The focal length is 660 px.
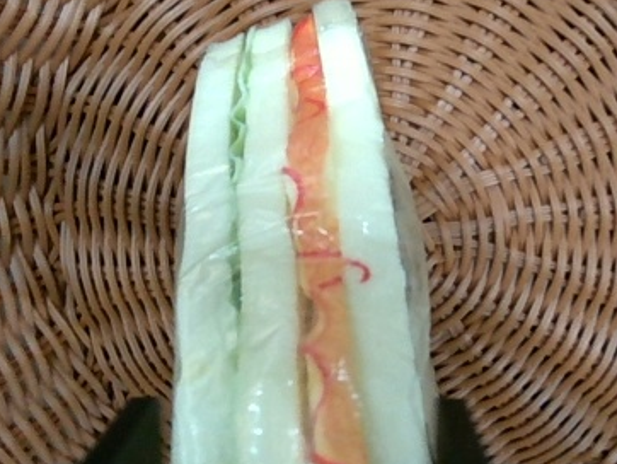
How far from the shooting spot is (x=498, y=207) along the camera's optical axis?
0.210m

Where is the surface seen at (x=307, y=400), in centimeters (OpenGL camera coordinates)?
(0.0, -3.2, -12.7)

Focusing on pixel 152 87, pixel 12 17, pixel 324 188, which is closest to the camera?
pixel 324 188

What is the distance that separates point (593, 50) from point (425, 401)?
128 millimetres

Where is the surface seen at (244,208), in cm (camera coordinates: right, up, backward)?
(-1.4, 0.5, -15.3)

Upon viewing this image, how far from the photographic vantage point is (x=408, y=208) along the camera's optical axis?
16.8cm

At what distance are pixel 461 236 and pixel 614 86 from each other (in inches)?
2.63

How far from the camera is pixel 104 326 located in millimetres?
234

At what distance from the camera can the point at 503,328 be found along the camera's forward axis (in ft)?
0.714

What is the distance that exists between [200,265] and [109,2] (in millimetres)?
106

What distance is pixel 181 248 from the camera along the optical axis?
15.6 cm

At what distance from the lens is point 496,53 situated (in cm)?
20.1

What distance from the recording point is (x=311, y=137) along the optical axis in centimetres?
15.8

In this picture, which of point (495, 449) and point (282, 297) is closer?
point (282, 297)

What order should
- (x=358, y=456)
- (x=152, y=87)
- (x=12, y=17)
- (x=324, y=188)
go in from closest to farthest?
1. (x=358, y=456)
2. (x=324, y=188)
3. (x=12, y=17)
4. (x=152, y=87)

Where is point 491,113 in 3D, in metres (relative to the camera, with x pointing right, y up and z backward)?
(0.058, 0.038, -0.206)

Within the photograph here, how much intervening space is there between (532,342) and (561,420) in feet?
0.099

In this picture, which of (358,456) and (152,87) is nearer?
(358,456)

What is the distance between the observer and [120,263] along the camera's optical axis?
8.98 inches

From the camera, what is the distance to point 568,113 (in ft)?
0.658

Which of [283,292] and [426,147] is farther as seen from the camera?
[426,147]

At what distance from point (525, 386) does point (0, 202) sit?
183 mm
